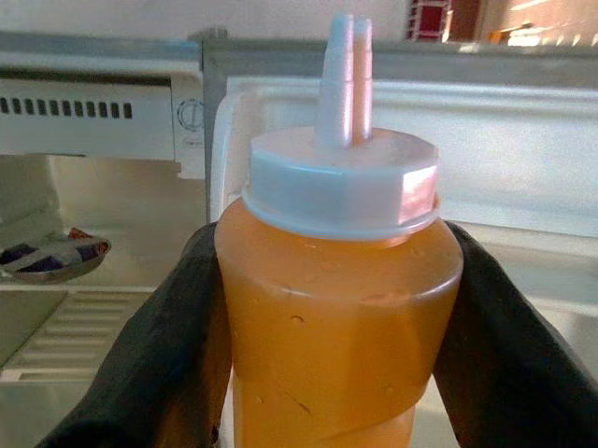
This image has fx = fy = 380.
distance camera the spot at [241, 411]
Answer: 8.1 centimeters or so.
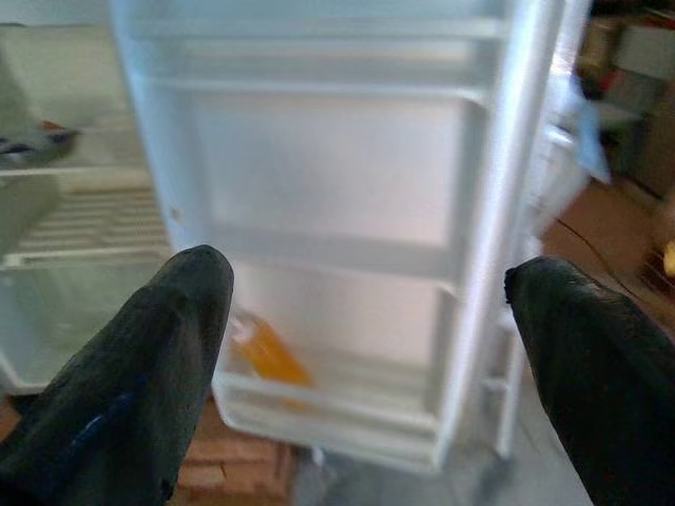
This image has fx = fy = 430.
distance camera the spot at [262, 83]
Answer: 38.6 centimeters or so.
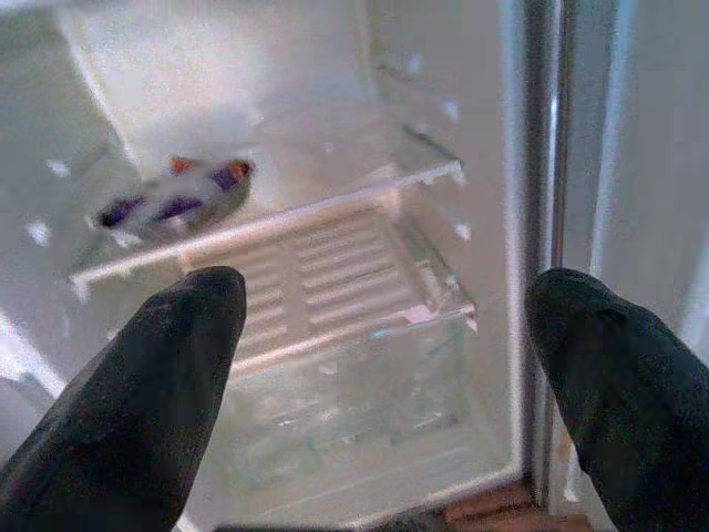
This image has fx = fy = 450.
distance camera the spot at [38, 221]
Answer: 39.8 centimeters or so.
